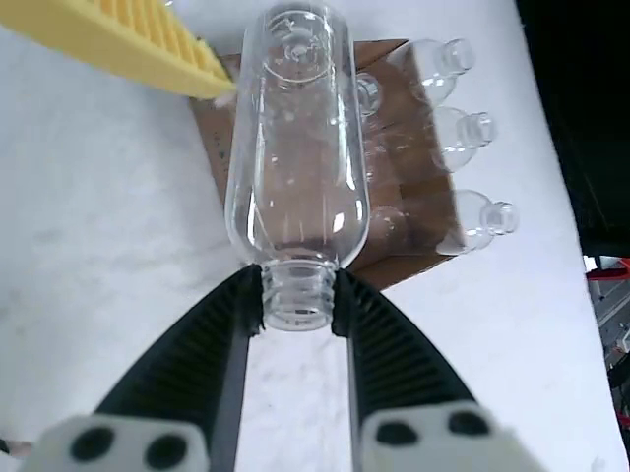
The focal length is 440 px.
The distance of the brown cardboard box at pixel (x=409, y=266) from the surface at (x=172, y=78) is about 10.3 inches.
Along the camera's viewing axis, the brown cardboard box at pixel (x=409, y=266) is 14.0 inches out.
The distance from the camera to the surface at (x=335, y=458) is 13.0 inches.
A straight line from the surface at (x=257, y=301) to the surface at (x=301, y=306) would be 0.5 inches long.
